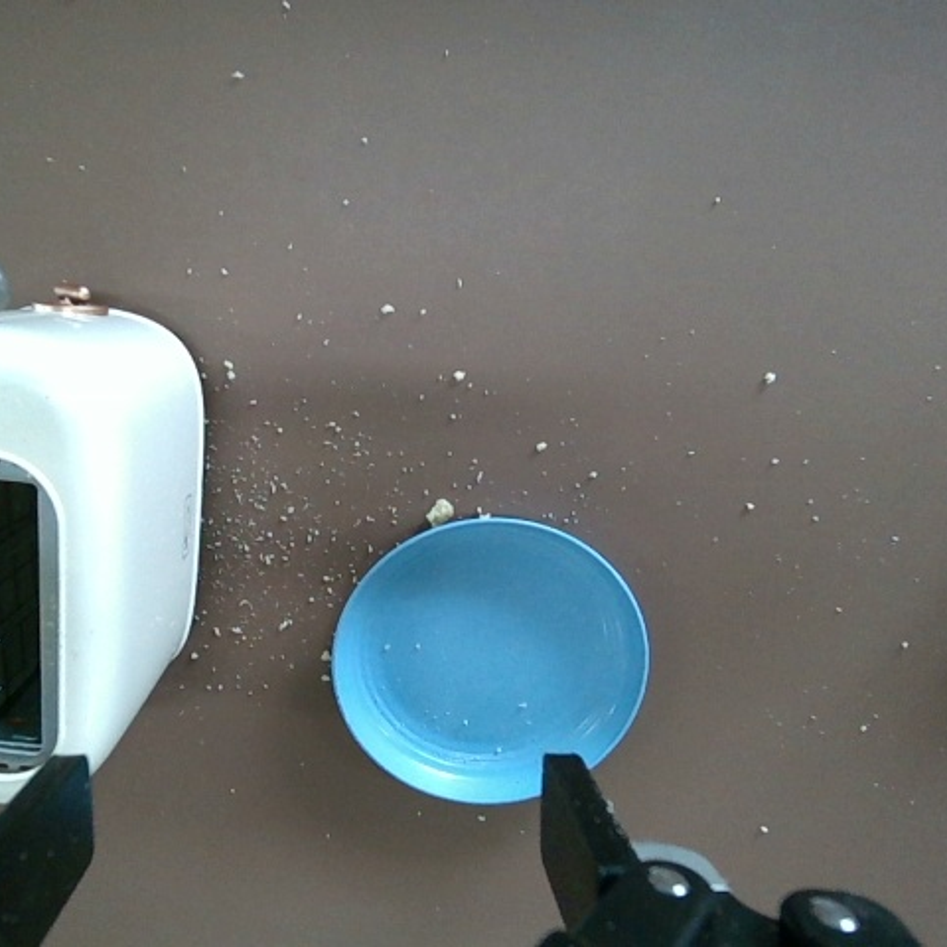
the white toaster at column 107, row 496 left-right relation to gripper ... Left
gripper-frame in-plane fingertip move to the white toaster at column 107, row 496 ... Left by 0.100m and up by 0.042m
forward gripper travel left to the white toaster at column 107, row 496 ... 0.163m
